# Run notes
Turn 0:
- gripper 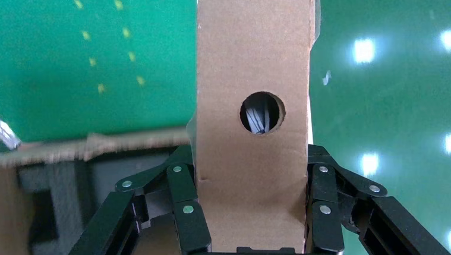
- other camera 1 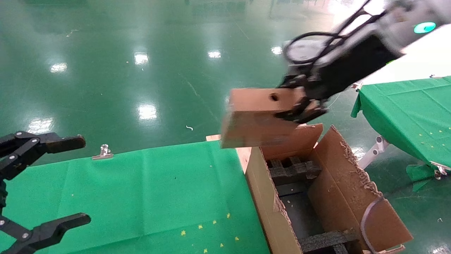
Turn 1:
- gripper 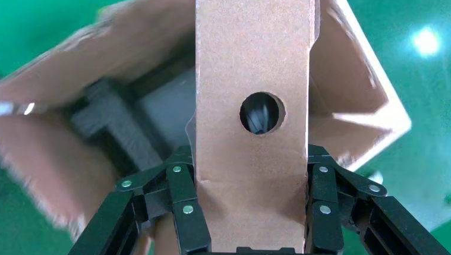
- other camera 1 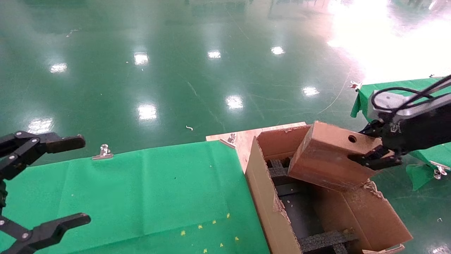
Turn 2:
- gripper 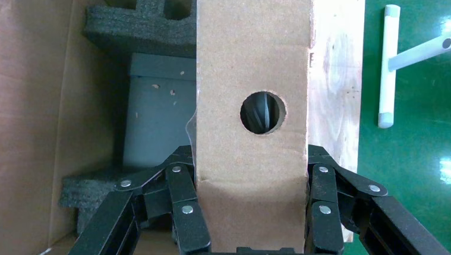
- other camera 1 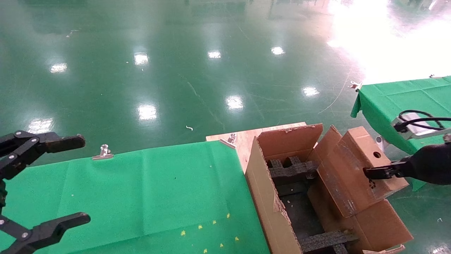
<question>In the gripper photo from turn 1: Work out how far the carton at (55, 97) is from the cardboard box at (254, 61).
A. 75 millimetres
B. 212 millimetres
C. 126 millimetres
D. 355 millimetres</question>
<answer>D</answer>
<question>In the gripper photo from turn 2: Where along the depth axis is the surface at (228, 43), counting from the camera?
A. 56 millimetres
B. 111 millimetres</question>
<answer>B</answer>
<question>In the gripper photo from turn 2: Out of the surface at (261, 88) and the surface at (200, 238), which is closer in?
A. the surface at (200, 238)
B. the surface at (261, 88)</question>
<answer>A</answer>
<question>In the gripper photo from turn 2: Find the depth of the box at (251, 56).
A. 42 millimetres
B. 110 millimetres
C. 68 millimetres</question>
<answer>B</answer>
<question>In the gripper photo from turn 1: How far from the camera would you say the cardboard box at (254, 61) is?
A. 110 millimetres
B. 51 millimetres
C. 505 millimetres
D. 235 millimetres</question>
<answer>A</answer>
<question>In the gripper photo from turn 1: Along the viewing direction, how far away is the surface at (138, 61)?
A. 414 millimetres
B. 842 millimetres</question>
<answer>A</answer>
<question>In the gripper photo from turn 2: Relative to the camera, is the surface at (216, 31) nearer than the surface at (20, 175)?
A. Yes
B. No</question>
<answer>A</answer>
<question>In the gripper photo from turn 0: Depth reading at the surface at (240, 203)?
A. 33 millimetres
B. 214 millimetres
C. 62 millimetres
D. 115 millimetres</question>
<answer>D</answer>
